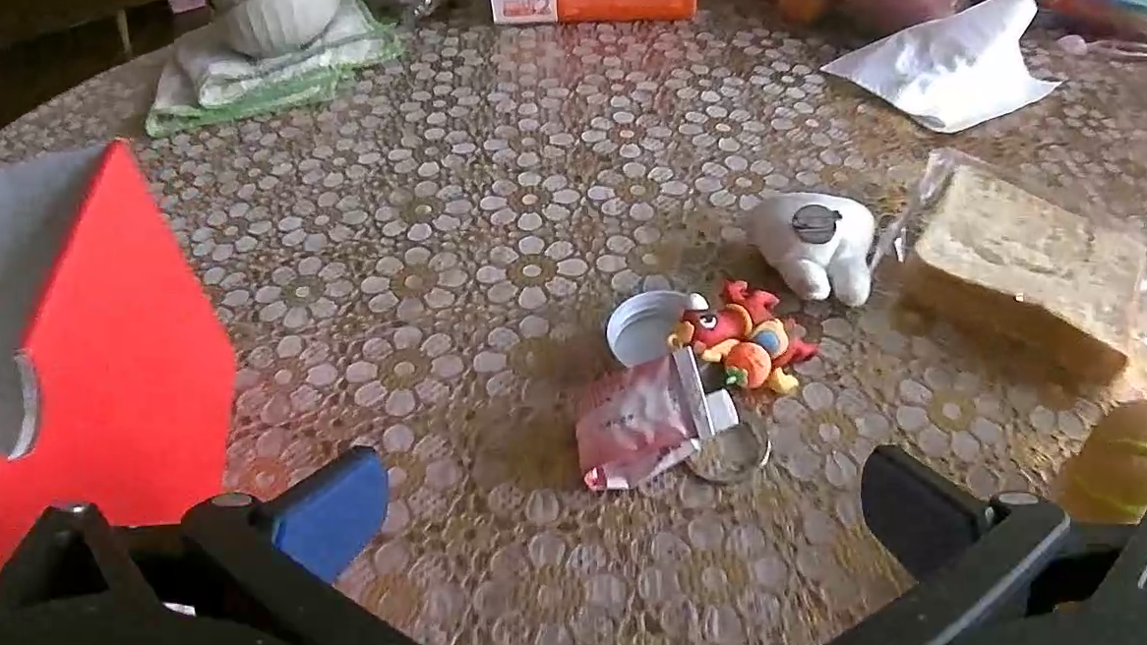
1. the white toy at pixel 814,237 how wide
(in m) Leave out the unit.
0.046
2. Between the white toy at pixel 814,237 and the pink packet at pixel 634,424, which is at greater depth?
white toy
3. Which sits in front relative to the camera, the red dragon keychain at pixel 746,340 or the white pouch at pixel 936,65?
red dragon keychain
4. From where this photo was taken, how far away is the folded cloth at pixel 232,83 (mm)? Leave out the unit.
392
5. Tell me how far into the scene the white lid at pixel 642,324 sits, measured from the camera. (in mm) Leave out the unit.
260
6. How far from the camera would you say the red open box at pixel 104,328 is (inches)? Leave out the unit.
6.3
